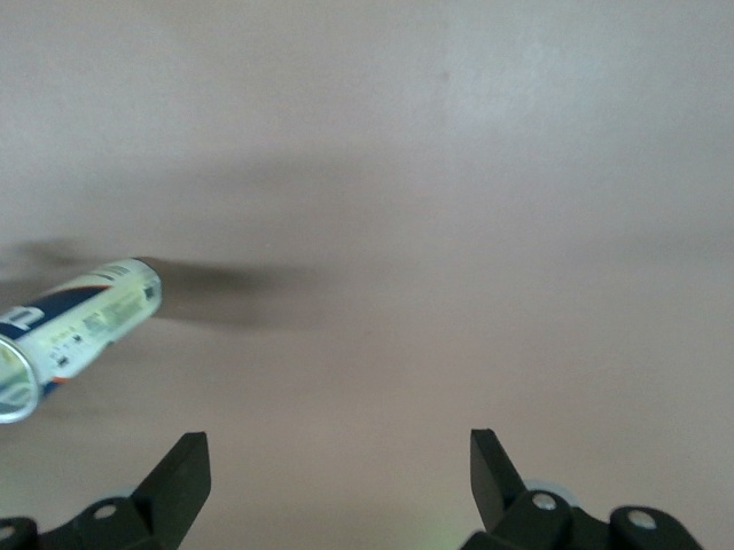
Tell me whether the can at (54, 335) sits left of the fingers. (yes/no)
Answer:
Yes
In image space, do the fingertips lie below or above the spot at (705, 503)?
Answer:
Above
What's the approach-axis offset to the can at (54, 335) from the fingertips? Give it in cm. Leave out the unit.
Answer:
19.1
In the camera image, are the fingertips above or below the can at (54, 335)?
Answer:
Below
